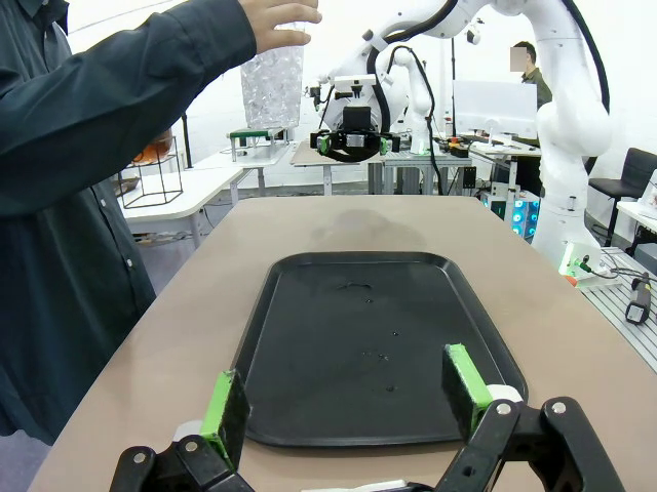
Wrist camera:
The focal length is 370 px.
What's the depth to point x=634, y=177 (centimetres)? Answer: 211.1 cm.
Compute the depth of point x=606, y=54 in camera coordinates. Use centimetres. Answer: 236.2 cm.
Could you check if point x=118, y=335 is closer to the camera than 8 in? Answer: No.
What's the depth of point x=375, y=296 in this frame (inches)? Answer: 18.1 in.
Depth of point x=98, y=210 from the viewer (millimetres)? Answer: 425 mm.
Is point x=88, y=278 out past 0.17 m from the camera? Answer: Yes.
